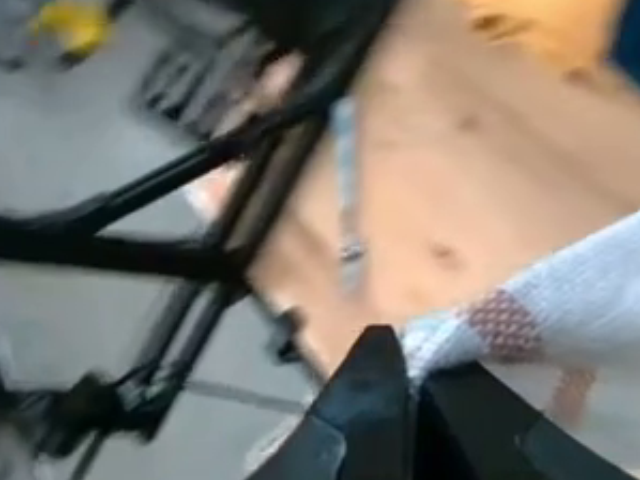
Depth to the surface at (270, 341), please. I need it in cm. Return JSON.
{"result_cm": 76.4}

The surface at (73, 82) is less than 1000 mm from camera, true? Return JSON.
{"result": false}

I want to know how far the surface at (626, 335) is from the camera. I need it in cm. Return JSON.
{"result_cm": 10.8}

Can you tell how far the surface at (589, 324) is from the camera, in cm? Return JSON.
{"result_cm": 10.5}

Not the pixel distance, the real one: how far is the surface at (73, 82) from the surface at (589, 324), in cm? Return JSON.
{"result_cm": 313.9}

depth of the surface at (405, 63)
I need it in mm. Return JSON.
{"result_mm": 665}

